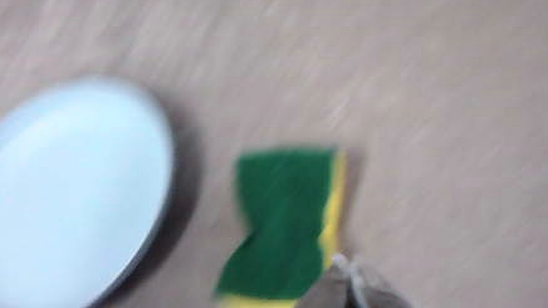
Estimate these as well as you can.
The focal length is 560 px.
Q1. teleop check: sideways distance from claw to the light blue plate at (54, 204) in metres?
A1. Should be 0.220 m to the left.

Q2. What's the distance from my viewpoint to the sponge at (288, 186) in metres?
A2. 0.340 m from the camera.

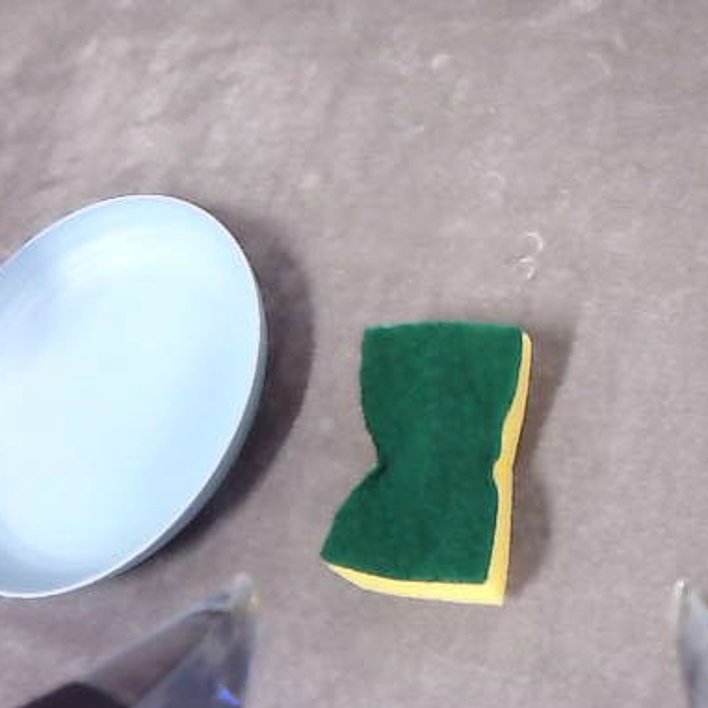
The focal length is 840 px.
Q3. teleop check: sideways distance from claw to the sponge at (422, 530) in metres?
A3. Should be 0.016 m to the left.

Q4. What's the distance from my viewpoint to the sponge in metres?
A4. 0.295 m from the camera.

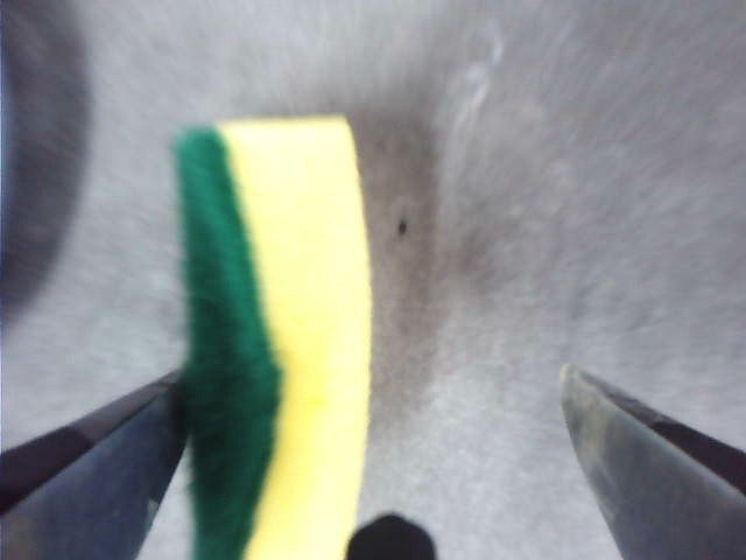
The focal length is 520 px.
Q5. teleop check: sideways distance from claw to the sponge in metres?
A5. Should be 0.020 m to the left.

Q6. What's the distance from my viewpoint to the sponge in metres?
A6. 0.101 m from the camera.

